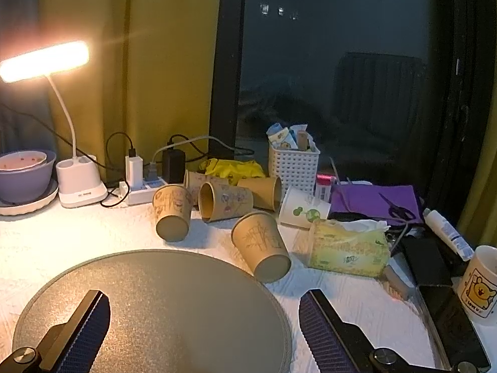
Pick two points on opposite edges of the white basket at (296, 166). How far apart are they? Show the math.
Real span ≈ 10.0 cm
Edge pixels: (268, 168), (316, 173)
Apparent span = √((316 − 268)² + (173 − 168)²) = 48 px
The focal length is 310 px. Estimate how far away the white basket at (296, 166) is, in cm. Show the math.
Distance = focal length × real span / apparent span = 310 × 10.0 / 48 = 64.6 cm
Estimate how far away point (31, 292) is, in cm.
35.2
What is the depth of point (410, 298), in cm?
34.8
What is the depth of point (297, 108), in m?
0.779
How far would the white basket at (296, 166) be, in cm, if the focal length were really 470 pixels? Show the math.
Distance = focal length × real span / apparent span = 470 × 10.0 / 48 = 97.9 cm
